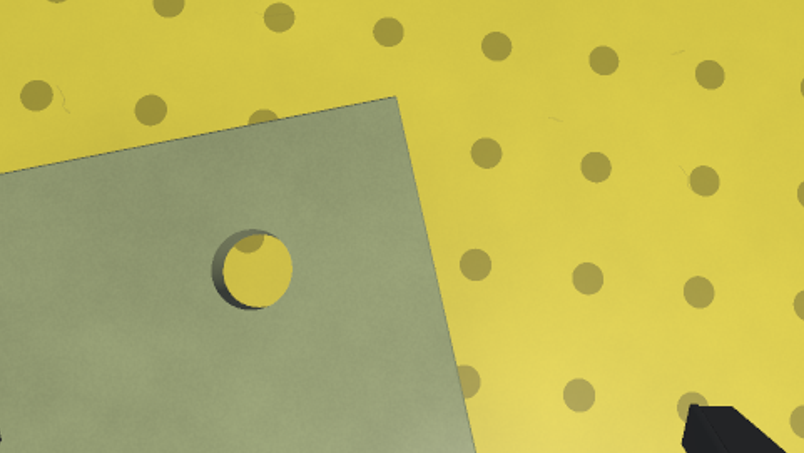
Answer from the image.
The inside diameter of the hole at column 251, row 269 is 20 millimeters.
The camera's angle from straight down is 7°.
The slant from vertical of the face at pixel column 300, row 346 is 90°.
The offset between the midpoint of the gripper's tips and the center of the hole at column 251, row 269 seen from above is 33 millimeters.
